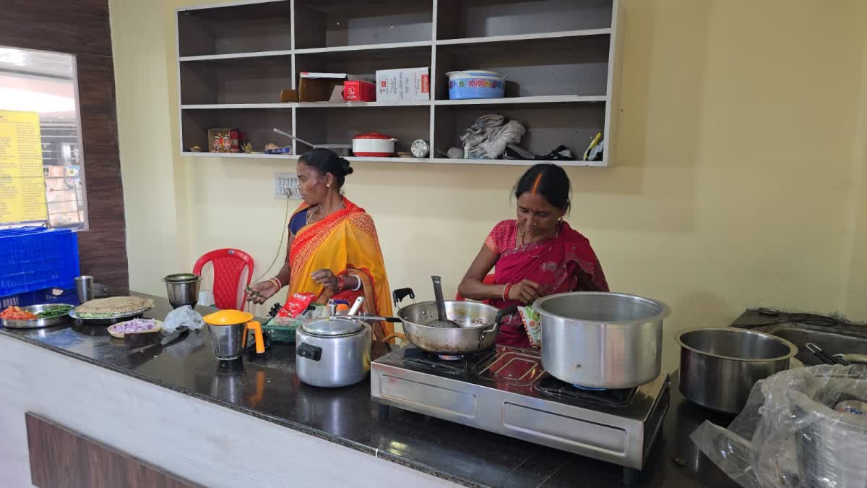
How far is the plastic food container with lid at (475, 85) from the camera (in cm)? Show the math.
Edge pixels: (447, 85), (505, 83)
Actual size ≈ 24.1 cm
Size in pixels = √((505 − 447)² + (85 − 83)²) = 58 px
Focal length ≈ 570 px
Depth = focal length × actual size ÷ size in pixels = 570 × 24.1 ÷ 58 = 236.8 cm
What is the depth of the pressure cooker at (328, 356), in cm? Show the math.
Edge pixels: (295, 352), (371, 352)
Actual size ≈ 18.6 cm
Size in pixels = 371 − 295 = 76 px
Depth = focal length × actual size ÷ size in pixels = 570 × 18.6 ÷ 76 = 139.5 cm
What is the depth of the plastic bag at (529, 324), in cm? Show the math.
Edge pixels: (525, 305), (538, 347)
Actual size ≈ 11.5 cm
Size in pixels = √((538 − 525)² + (347 − 305)²) = 44 px
Depth = focal length × actual size ÷ size in pixels = 570 × 11.5 ÷ 44 = 149.0 cm
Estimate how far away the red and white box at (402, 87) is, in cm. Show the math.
Edge pixels: (375, 86), (429, 83)
Actual size ≈ 24.1 cm
Size in pixels = √((429 − 375)² + (86 − 83)²) = 54 px
Depth = focal length × actual size ÷ size in pixels = 570 × 24.1 ÷ 54 = 254.4 cm
